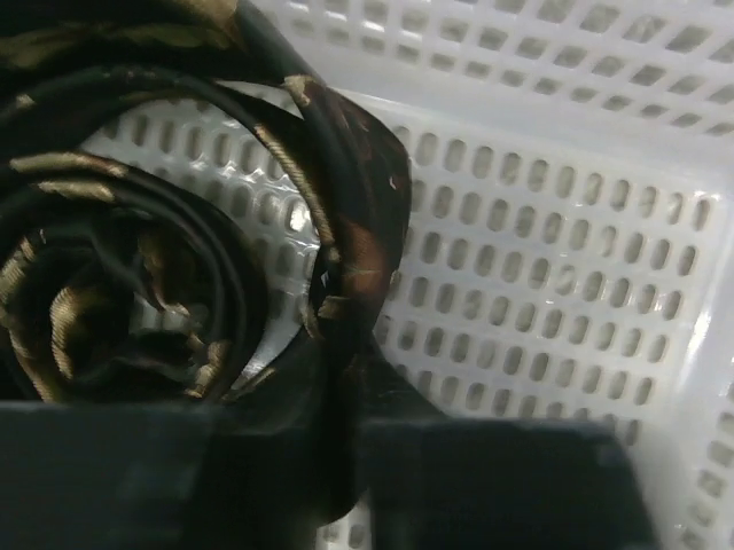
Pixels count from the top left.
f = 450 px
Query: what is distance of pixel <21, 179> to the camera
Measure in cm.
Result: Roughly 14 centimeters from the viewpoint.
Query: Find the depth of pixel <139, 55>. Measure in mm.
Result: Around 130 millimeters.
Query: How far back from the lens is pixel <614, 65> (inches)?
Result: Roughly 5 inches from the viewpoint.
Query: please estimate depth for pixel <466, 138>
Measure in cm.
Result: It's 15 centimeters away.
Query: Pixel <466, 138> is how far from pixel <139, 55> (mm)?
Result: I'd say 103 millimeters.
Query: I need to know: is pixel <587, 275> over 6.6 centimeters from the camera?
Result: Yes
